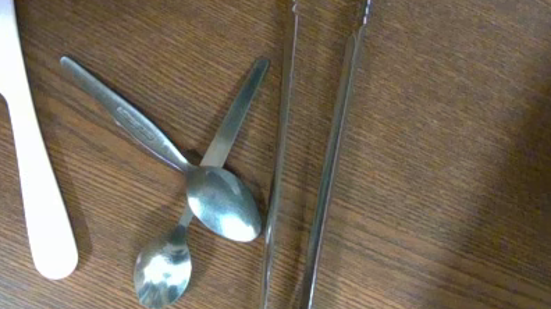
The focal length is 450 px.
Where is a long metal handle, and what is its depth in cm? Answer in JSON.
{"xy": [131, 120], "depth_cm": 22.9}
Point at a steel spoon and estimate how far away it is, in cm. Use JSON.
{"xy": [220, 198], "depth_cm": 22.0}
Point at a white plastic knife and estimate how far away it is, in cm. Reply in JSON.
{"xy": [2, 64], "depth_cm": 22.6}
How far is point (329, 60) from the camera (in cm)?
23.5
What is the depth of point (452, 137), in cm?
23.6
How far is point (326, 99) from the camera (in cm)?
23.4
